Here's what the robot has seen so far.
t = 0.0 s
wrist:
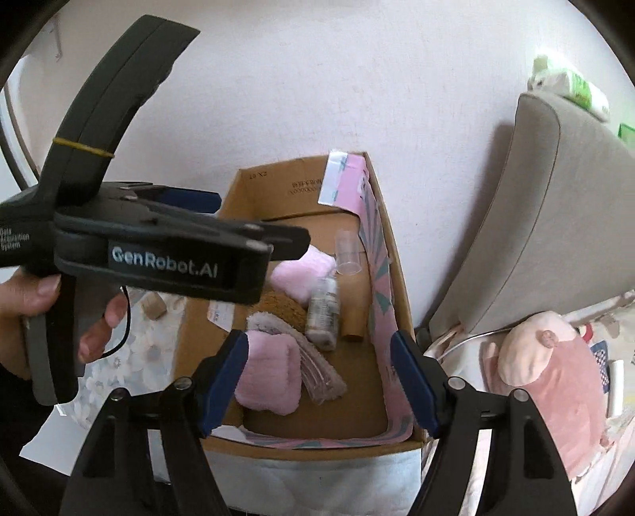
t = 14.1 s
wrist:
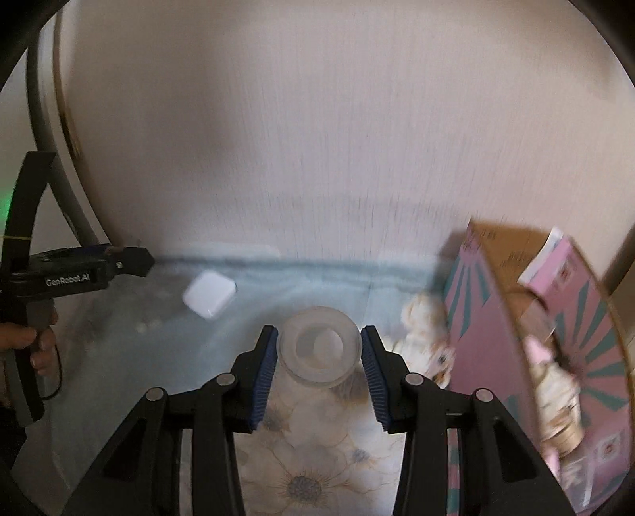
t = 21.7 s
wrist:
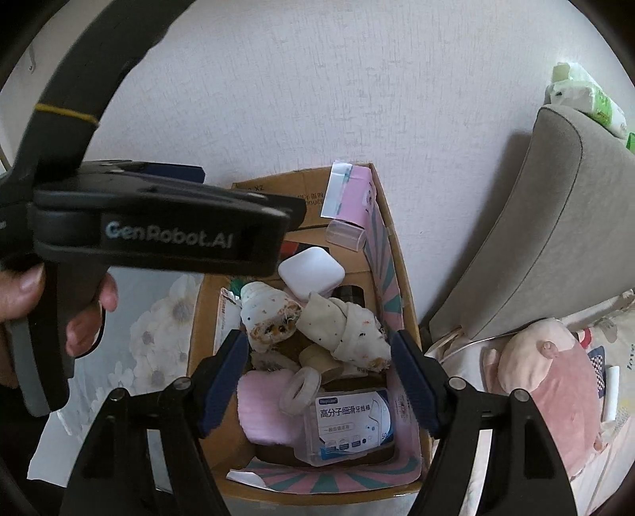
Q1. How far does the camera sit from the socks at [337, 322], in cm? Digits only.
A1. 17.5

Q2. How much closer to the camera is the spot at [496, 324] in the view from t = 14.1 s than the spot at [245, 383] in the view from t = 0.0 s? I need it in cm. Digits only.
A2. 4.2

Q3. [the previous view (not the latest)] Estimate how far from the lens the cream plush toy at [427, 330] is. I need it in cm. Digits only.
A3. 22.3

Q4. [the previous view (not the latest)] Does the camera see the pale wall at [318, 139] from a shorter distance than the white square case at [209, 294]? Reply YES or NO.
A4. YES.

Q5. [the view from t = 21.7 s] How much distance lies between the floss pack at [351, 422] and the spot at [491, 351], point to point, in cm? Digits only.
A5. 37.3

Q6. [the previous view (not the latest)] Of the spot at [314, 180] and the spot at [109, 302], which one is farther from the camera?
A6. spot at [109, 302]

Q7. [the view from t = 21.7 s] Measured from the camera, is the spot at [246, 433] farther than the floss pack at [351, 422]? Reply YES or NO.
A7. YES.

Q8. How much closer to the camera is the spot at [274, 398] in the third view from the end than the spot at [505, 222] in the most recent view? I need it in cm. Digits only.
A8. 7.8

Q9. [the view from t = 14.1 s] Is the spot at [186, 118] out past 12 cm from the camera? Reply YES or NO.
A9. YES.

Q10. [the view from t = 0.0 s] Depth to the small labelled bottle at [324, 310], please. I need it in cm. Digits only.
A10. 21.9

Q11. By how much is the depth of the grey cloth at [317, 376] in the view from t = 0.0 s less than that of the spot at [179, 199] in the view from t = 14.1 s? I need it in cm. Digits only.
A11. 3.1

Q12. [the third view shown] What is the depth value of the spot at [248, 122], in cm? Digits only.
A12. 21.6

